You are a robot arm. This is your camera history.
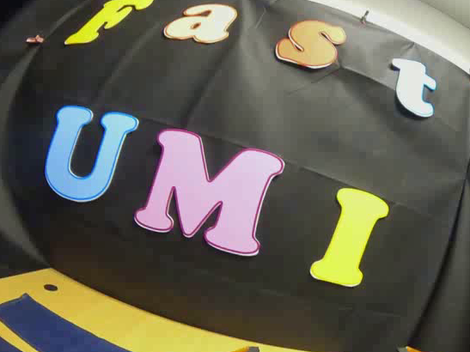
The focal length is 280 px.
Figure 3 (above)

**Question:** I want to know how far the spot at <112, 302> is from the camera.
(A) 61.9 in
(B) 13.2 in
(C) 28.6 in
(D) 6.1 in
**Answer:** (C) 28.6 in

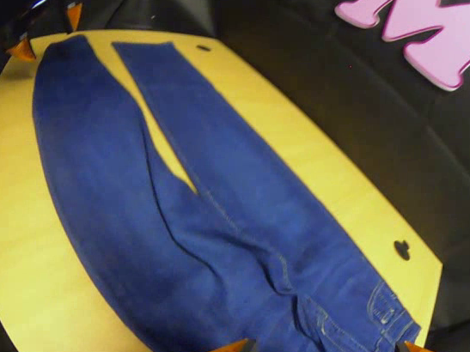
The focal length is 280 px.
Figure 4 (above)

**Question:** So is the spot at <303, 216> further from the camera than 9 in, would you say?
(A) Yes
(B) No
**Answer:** (A) Yes

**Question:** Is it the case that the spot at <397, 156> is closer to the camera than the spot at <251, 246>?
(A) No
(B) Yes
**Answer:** (A) No

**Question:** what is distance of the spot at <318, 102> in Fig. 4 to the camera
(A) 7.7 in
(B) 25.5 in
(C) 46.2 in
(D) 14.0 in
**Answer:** (B) 25.5 in

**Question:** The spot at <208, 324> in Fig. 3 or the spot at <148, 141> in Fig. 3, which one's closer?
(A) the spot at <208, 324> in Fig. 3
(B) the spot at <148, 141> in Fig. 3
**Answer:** (A) the spot at <208, 324> in Fig. 3

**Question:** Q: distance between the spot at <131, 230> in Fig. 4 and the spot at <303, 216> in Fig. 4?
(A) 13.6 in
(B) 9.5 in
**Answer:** (B) 9.5 in

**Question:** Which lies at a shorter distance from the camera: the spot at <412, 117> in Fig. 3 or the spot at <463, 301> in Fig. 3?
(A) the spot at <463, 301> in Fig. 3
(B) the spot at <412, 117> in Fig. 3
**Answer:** (A) the spot at <463, 301> in Fig. 3

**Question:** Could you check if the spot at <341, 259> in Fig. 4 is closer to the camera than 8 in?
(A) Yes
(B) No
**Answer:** (B) No

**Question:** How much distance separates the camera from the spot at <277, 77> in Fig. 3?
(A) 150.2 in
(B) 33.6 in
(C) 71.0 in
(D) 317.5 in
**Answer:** (B) 33.6 in

